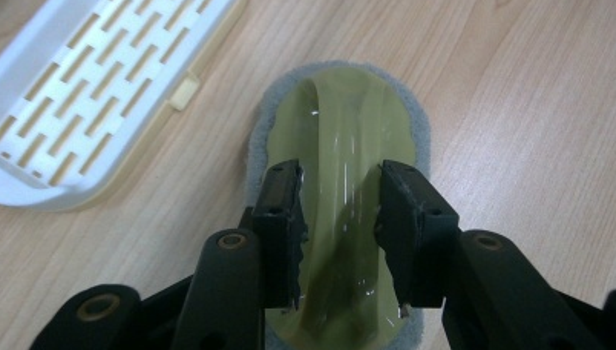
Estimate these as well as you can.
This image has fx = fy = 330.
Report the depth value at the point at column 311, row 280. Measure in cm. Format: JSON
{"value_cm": 9.5}

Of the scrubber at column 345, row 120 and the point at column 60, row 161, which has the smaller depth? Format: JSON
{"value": "scrubber at column 345, row 120"}

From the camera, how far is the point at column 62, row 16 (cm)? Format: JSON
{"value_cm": 15.8}

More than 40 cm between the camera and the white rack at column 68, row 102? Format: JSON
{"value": false}

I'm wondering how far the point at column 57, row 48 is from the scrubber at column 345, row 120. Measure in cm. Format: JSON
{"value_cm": 15.5}

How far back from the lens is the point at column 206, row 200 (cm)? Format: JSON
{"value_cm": 16.2}

